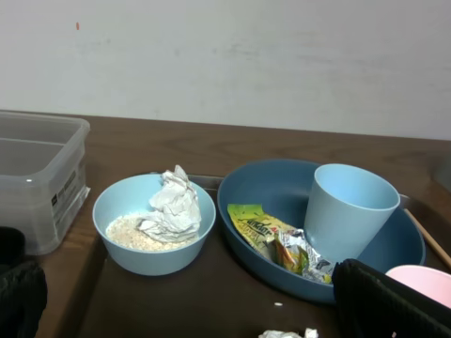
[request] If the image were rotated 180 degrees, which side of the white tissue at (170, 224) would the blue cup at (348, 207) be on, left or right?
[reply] Left
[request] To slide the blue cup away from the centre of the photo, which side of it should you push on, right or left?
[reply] Left
